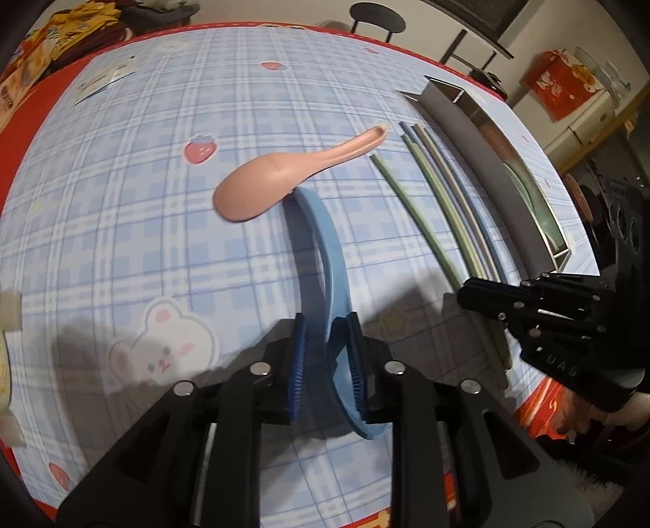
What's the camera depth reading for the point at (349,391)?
10.8 centimetres.

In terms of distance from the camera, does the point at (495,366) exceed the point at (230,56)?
No.

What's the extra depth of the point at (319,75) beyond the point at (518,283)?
3.1 centimetres.

